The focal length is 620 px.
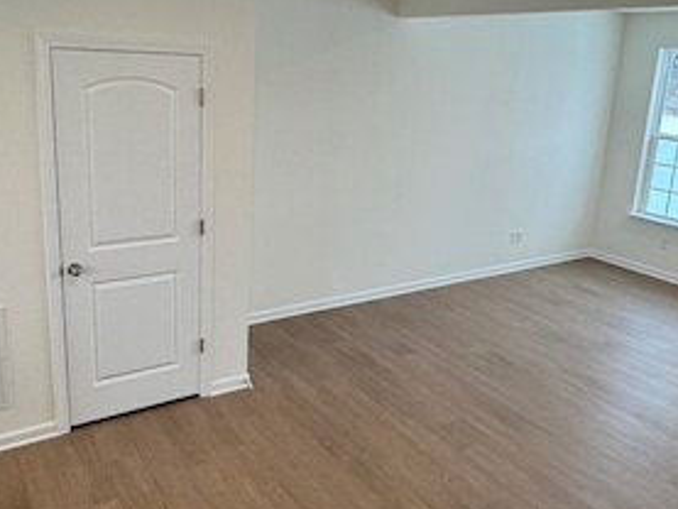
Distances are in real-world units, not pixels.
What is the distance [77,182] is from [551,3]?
2.91 metres

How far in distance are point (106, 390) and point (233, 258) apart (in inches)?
39.2

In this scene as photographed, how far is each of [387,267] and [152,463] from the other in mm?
2901

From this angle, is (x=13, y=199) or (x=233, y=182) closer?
(x=13, y=199)

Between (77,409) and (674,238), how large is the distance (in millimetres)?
5657

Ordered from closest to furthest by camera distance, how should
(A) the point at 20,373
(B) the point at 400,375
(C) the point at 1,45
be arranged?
1. (C) the point at 1,45
2. (A) the point at 20,373
3. (B) the point at 400,375

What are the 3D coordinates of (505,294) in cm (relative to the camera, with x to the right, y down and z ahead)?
(154, 35, 579)

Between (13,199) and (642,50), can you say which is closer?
(13,199)

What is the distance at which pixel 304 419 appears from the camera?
363 cm

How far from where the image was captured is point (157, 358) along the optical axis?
3568 mm

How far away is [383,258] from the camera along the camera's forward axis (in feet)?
18.0

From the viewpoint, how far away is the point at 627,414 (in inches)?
153

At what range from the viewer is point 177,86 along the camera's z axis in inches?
123

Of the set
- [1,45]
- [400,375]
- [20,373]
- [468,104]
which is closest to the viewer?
[1,45]

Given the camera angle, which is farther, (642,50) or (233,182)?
(642,50)

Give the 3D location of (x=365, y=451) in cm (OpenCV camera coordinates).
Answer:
(14, 103, 338)

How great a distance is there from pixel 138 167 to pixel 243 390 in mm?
1549

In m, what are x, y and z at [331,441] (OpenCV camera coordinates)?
(-0.04, 1.00, 3.44)

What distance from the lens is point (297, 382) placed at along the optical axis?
13.2ft

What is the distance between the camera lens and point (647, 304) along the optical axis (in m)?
5.70

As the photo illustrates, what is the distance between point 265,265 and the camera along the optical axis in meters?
4.84

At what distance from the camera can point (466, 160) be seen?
5740 mm

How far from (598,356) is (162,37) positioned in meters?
3.72
